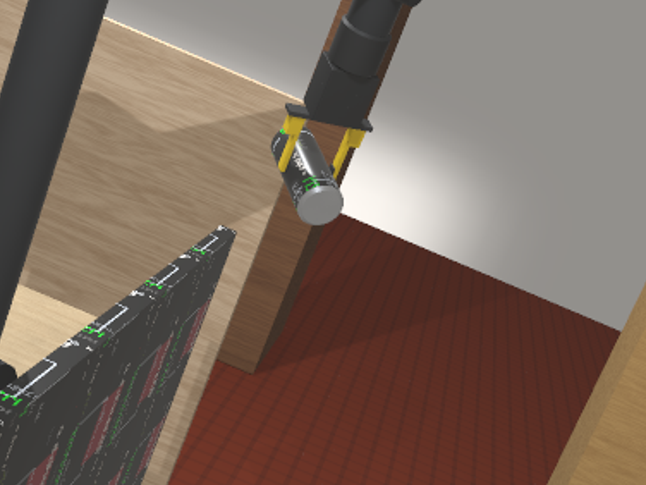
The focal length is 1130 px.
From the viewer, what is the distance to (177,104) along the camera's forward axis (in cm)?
154.7

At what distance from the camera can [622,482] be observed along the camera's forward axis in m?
2.301

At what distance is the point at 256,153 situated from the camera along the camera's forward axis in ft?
5.065

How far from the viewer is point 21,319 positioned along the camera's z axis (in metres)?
1.269

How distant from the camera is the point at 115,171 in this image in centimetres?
157.8
